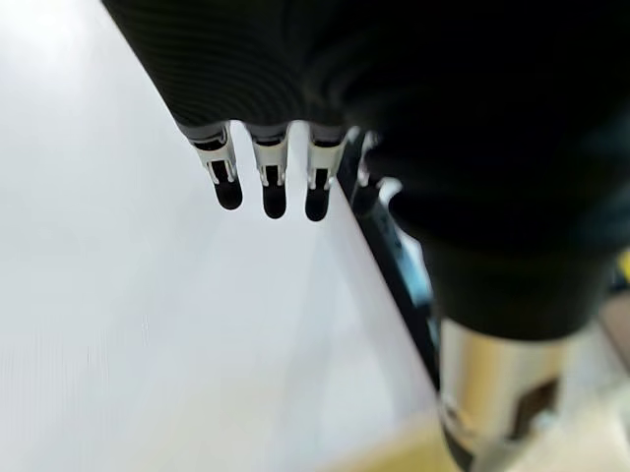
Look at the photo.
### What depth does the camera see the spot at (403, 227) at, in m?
0.068

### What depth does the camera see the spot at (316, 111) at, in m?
0.075

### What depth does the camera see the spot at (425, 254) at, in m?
0.067

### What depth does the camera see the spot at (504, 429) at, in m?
0.095

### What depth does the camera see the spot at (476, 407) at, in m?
0.094

